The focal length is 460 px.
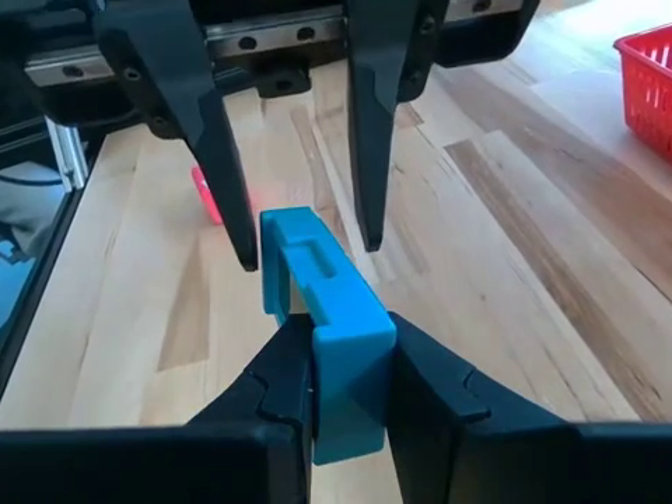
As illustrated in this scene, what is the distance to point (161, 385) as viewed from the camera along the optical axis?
0.24 m

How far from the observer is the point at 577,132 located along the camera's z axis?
322mm

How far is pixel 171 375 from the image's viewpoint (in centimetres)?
24.6

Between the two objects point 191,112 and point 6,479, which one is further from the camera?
point 191,112

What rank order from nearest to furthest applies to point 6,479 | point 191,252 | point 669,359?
1. point 6,479
2. point 669,359
3. point 191,252

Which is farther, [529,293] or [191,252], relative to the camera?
[191,252]

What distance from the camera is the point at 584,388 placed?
19.7 centimetres

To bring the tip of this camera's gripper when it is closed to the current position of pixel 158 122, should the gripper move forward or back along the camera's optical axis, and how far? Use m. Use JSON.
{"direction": "forward", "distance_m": 0.049}

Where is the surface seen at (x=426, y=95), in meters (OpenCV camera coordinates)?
(0.079, -0.138, 0.406)

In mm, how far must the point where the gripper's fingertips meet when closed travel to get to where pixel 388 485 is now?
109

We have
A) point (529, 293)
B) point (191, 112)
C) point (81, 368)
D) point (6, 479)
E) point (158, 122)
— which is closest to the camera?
point (6, 479)

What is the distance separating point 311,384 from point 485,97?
35.9 centimetres

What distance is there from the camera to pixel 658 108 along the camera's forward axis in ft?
0.88

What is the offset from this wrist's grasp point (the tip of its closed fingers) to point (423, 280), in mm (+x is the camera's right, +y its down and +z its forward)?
(45, -2, 148)

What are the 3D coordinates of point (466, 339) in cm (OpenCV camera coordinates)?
(6.4, 4.3, 22.6)

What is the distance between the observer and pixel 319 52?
6.38 inches

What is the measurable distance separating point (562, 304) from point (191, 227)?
254mm

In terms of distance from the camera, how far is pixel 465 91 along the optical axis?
394 millimetres

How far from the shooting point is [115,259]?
33.4cm

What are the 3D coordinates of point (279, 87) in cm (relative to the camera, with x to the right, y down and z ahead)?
(-2.2, -6.3, 17.1)

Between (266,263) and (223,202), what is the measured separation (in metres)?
0.02

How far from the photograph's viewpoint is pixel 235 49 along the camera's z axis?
150 mm

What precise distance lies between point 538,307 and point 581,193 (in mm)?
92

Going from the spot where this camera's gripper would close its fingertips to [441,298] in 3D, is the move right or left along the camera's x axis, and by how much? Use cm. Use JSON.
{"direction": "right", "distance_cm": 5.2}

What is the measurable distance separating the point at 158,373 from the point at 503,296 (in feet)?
0.63

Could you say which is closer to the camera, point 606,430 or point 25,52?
point 606,430

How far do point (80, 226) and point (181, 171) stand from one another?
0.326 ft
